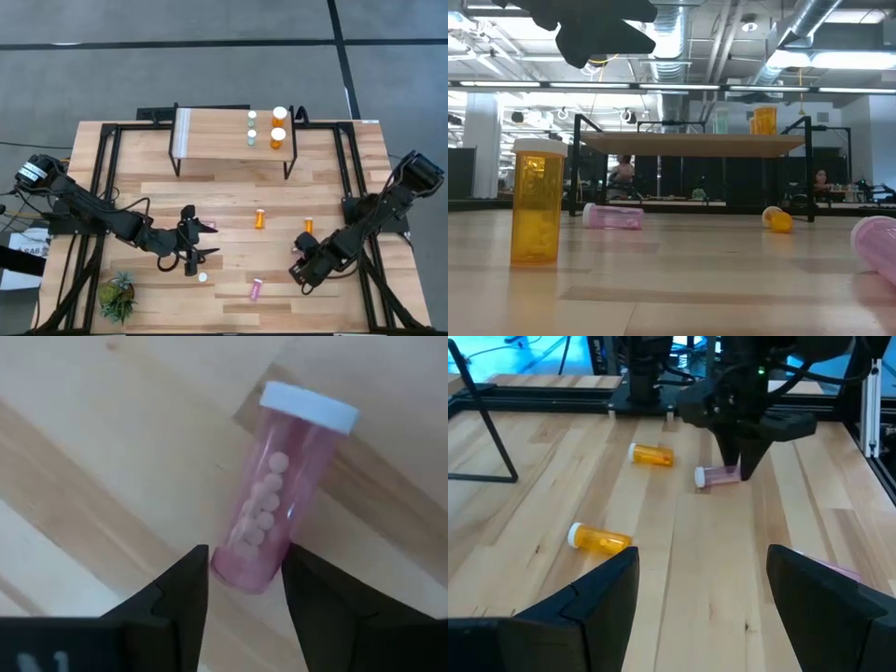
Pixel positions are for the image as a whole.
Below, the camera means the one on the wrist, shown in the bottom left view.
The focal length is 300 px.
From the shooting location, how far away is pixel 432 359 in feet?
0.285

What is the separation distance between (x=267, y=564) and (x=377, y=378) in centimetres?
6.5

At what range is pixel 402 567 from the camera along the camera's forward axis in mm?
104

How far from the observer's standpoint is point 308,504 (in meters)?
0.105

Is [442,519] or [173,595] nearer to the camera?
[173,595]

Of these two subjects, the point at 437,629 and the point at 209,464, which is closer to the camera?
the point at 437,629

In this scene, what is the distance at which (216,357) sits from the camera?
99mm

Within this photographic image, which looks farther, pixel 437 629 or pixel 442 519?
pixel 442 519

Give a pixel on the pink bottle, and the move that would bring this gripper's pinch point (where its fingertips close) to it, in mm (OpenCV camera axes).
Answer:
[275,495], offset (7, -22, -20)

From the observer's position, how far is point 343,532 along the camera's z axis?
0.345 ft

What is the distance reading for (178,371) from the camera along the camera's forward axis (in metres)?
0.102

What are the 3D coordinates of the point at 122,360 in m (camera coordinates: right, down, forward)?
(-0.036, -0.050, 0.105)

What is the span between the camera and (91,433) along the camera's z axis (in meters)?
0.115

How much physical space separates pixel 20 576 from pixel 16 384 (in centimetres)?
8.8

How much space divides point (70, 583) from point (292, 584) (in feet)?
0.336

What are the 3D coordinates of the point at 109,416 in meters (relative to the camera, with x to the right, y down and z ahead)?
(-0.043, -0.032, 0.112)

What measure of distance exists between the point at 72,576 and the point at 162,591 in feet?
0.290

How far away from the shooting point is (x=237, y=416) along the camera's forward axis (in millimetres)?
102
